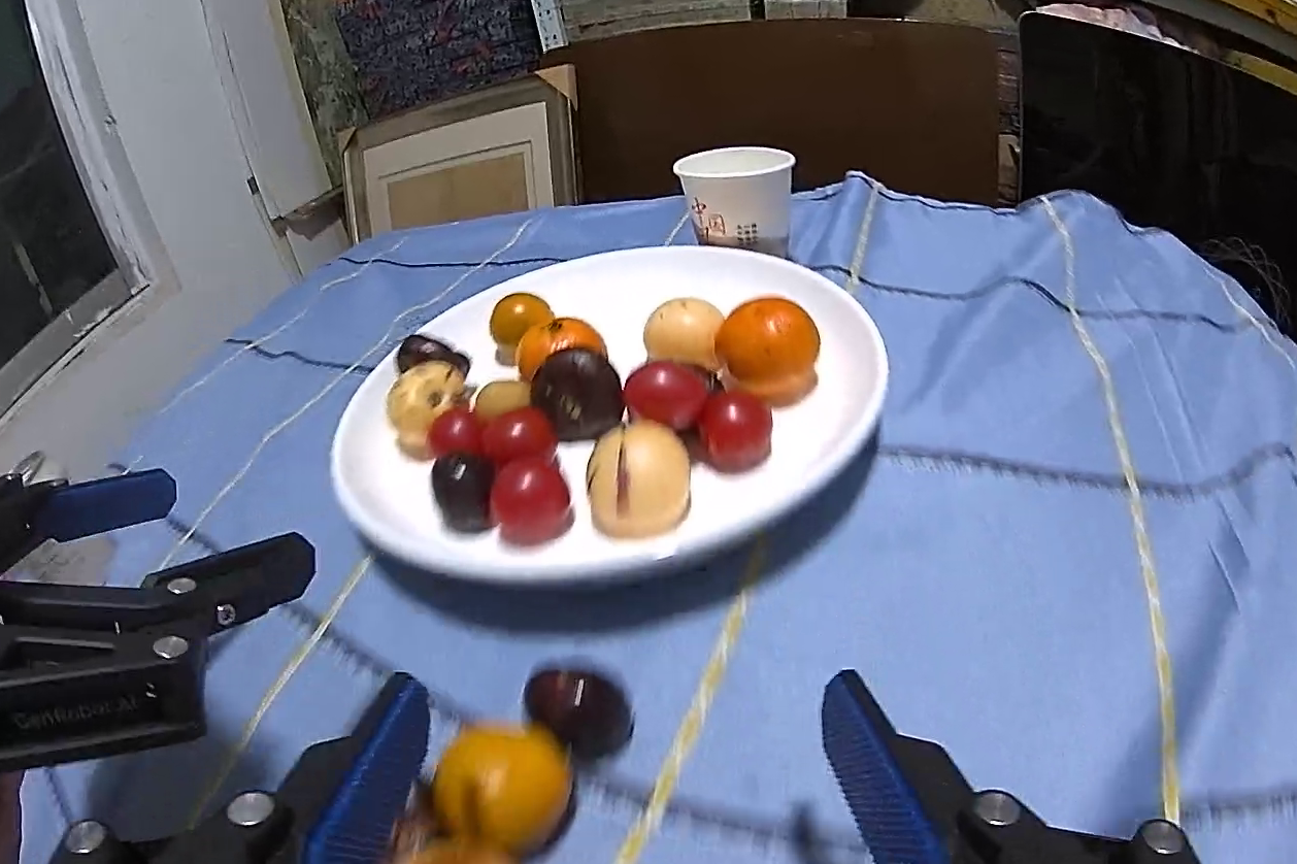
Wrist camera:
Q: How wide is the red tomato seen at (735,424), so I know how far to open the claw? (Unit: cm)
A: 2.8 cm
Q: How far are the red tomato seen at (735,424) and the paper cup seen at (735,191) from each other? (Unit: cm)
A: 17.2 cm
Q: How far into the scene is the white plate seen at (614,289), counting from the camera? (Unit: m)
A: 0.370 m
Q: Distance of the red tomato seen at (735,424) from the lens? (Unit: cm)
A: 24.1 cm
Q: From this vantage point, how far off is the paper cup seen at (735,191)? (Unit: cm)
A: 32.5 cm
